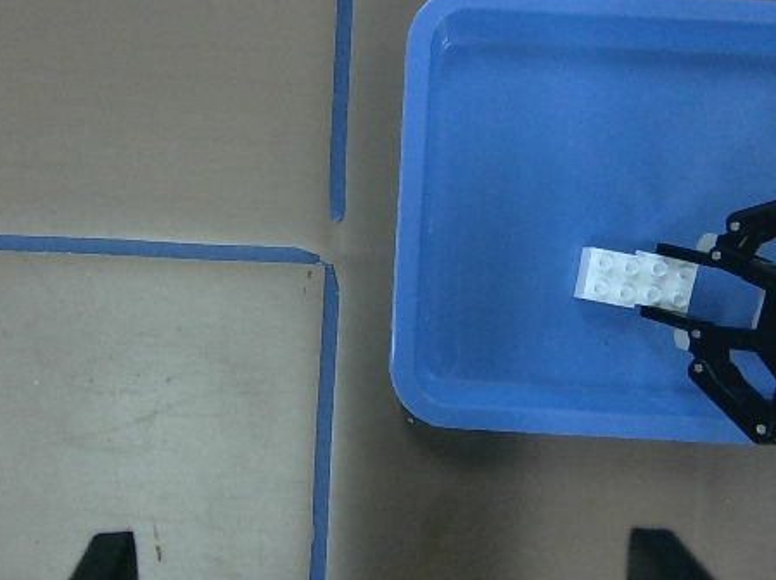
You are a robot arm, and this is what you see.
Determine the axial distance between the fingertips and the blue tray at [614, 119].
36.3 cm

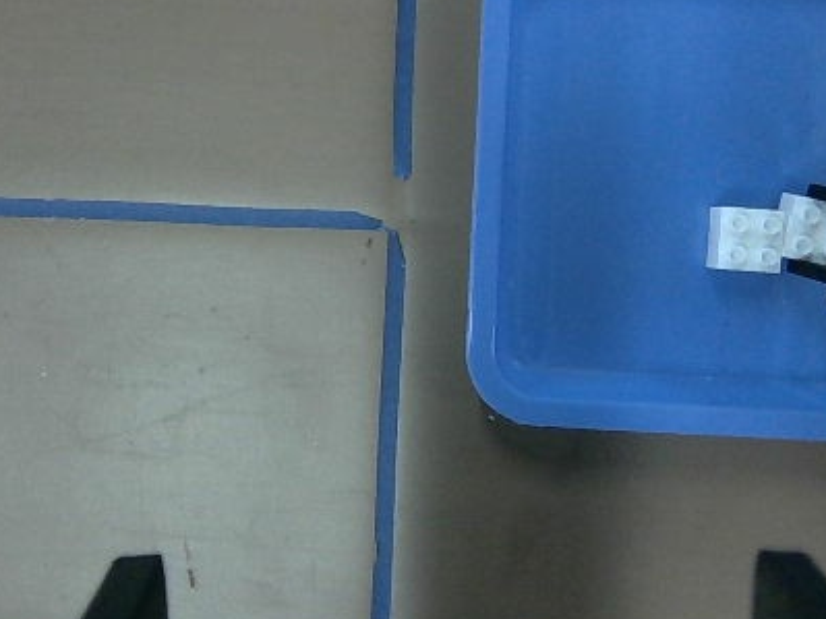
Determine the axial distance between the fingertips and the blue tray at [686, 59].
36.5 cm

